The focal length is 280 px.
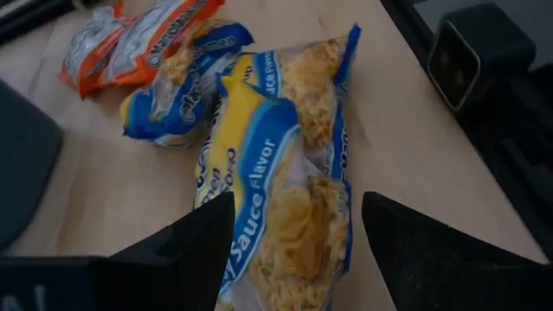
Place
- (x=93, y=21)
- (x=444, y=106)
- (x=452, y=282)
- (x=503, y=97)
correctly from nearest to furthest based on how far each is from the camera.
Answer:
(x=452, y=282) < (x=503, y=97) < (x=444, y=106) < (x=93, y=21)

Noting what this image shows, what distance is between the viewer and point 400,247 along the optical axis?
0.080 m

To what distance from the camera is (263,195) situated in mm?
132

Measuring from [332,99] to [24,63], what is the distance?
1.726ft

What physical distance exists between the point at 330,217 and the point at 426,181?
85mm

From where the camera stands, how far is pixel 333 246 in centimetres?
13.0

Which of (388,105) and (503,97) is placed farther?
(388,105)

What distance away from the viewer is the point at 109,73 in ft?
0.929

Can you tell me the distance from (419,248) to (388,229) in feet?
0.049

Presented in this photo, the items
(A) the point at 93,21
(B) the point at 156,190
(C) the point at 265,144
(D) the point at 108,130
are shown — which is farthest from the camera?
(A) the point at 93,21

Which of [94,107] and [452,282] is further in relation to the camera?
[94,107]

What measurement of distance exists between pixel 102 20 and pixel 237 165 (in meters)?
0.346

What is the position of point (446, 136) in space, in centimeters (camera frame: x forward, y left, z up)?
(18.9, -11.6, 1.3)

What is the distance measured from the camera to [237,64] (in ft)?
0.719

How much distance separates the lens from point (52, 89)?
38.2 cm

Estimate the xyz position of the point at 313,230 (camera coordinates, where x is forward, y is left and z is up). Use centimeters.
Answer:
(12.5, -1.7, -3.4)

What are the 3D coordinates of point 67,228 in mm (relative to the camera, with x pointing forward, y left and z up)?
(252, 189, -66)

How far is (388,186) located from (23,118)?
34.6 cm

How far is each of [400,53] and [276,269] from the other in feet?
0.670

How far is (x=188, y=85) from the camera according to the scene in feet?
0.729

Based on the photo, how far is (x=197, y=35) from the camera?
233mm

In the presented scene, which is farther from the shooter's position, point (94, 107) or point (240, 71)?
point (94, 107)

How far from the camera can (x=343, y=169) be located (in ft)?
0.562
